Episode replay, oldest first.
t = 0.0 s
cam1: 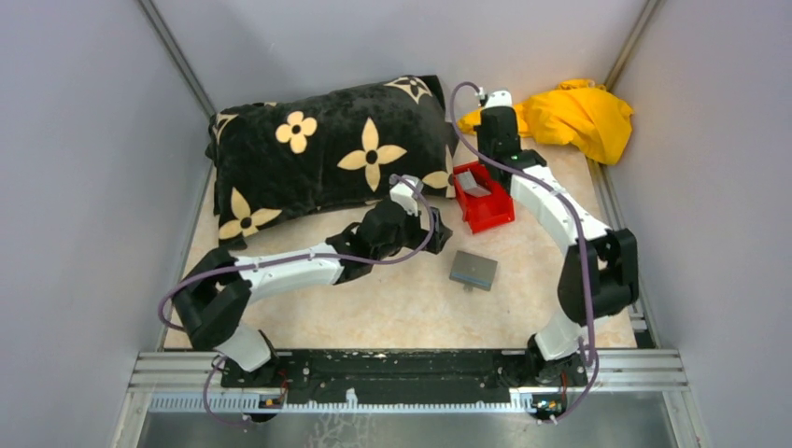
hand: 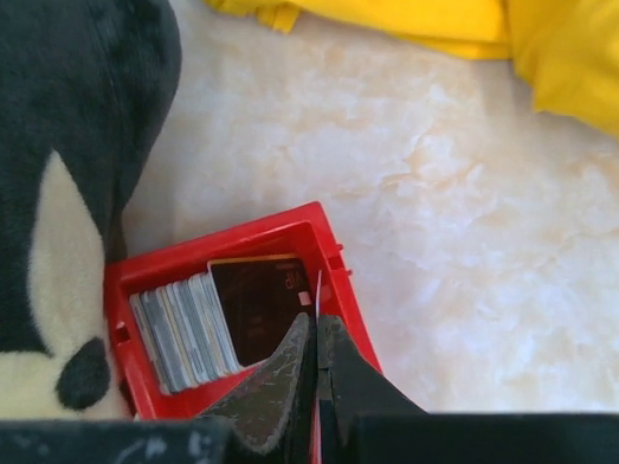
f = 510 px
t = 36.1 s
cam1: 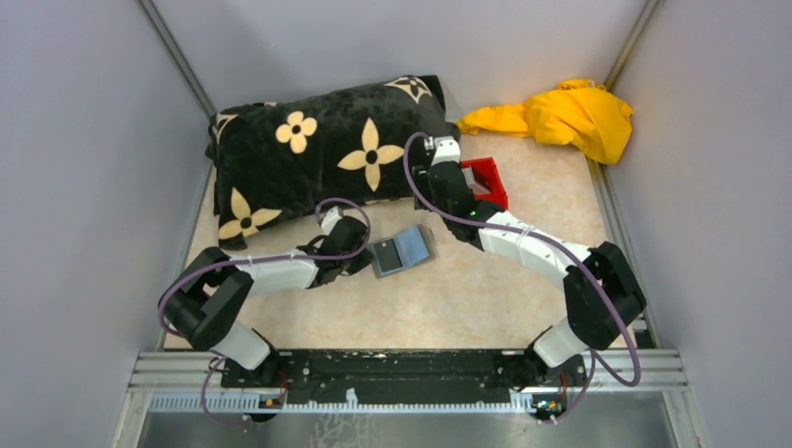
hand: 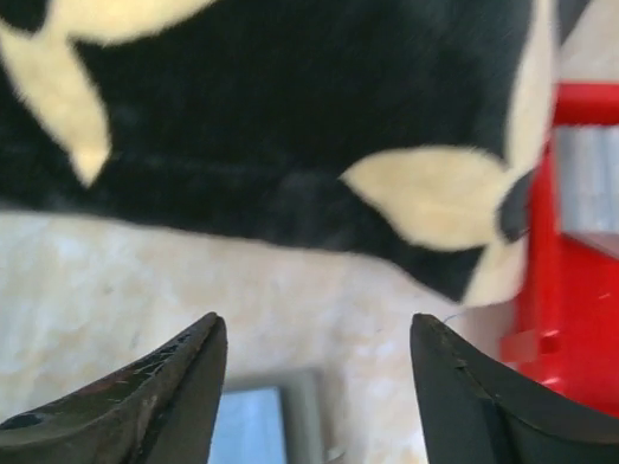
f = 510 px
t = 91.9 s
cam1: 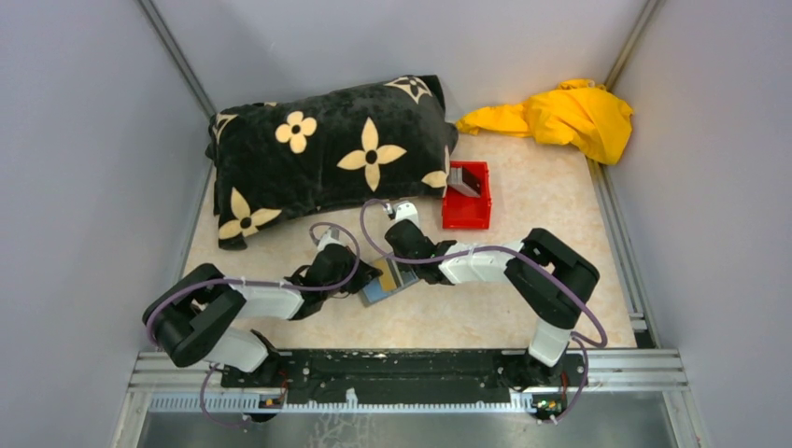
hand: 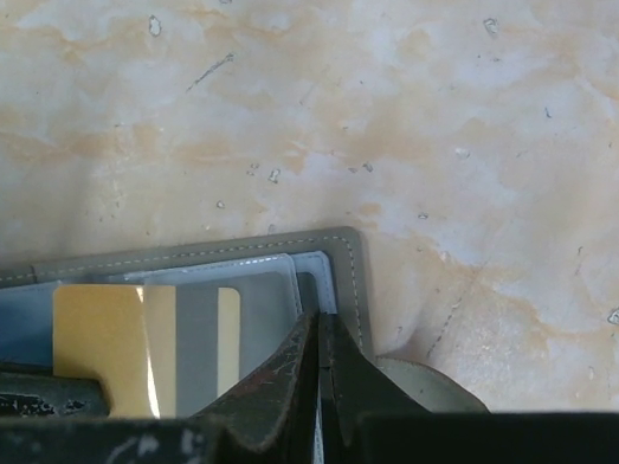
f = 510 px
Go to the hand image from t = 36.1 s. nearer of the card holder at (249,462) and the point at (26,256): card holder at (249,462)
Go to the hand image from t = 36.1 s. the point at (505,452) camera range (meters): 0.070
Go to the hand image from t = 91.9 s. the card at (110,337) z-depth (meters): 0.151
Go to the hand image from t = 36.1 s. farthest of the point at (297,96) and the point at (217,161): point at (217,161)
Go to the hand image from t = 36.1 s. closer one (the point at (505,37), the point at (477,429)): point at (477,429)
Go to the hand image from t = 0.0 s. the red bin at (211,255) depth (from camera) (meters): 0.265
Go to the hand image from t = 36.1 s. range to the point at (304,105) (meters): 0.205
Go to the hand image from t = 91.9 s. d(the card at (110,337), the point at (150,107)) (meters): 0.071
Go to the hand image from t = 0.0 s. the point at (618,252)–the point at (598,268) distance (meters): 0.022
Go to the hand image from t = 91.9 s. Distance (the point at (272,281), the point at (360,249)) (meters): 0.029
